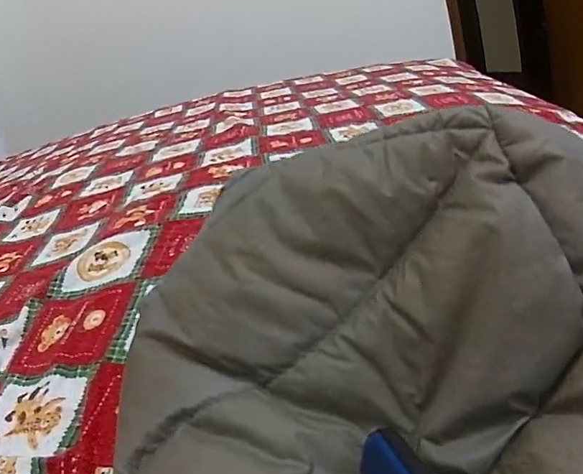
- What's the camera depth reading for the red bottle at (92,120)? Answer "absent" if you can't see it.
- absent
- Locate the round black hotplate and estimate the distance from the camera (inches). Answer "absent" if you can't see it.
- absent
